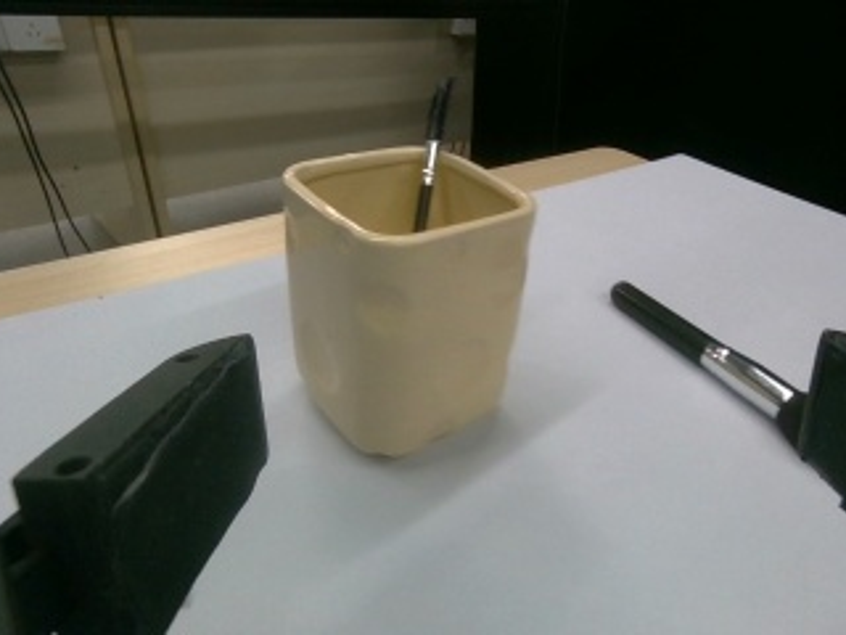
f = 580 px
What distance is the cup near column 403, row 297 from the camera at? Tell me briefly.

It's 19.7 cm away.

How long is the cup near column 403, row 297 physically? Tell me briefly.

I'd put the cup near column 403, row 297 at 13.3 cm.

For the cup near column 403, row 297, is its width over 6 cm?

yes

